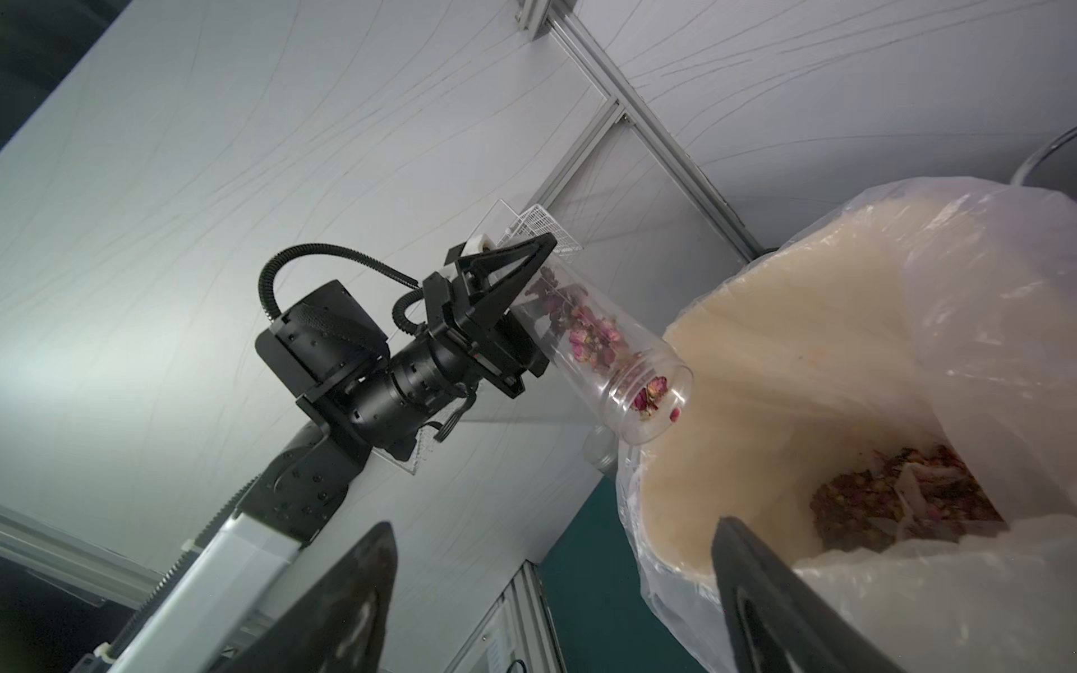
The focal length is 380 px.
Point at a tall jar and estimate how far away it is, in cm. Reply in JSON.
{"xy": [606, 355], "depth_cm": 23.6}
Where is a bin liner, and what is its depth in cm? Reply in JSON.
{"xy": [990, 292], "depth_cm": 13.8}
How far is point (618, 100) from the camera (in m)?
0.647
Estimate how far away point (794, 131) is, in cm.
53.3
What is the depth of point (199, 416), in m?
0.553
